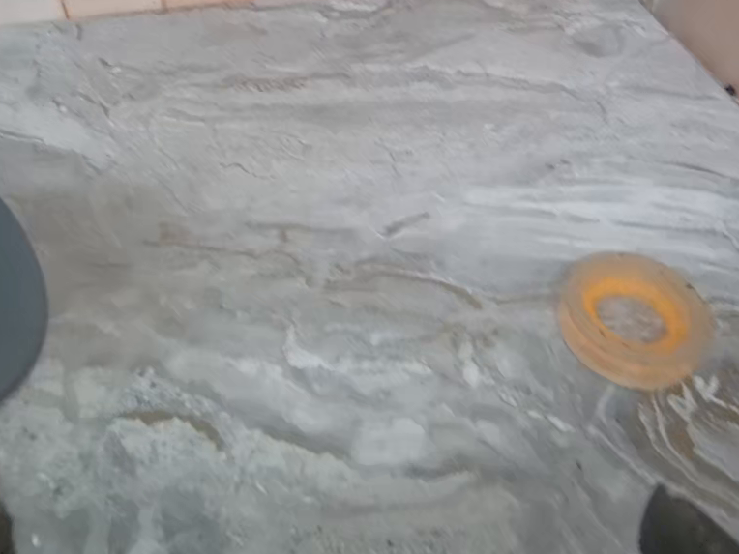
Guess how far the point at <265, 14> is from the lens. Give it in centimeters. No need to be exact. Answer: about 41 cm
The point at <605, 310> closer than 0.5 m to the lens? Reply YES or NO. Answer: YES
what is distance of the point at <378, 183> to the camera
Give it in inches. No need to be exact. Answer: about 12 in
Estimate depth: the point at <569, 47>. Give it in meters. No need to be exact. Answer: about 0.37 m
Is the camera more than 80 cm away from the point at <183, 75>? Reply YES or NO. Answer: NO
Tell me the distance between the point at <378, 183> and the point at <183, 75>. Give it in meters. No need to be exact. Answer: about 0.15 m
